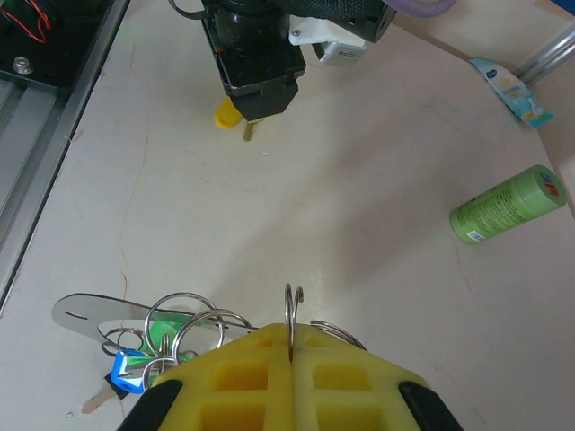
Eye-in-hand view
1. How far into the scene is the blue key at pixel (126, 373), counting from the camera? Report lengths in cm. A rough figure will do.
20 cm
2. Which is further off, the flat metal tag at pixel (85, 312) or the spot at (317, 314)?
the spot at (317, 314)
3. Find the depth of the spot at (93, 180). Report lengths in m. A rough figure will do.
0.27 m
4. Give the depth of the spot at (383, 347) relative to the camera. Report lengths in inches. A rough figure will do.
12 in
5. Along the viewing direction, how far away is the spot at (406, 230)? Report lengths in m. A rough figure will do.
0.39 m
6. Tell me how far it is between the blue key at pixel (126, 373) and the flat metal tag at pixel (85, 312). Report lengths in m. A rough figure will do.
0.06 m
